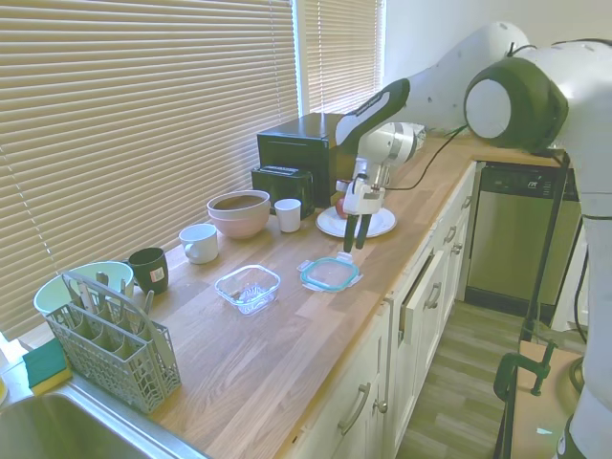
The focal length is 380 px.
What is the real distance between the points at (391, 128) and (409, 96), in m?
0.17
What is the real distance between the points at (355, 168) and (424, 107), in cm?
32.1
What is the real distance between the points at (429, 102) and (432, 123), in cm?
4.6
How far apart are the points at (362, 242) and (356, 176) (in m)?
0.21
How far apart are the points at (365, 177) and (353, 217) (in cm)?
10.0
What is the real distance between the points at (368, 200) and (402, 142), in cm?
17.8
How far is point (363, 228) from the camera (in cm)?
100.4
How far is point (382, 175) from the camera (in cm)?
91.0
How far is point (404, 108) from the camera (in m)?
0.64
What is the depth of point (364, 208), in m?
0.92
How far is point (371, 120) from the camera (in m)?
0.70
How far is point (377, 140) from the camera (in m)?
0.79
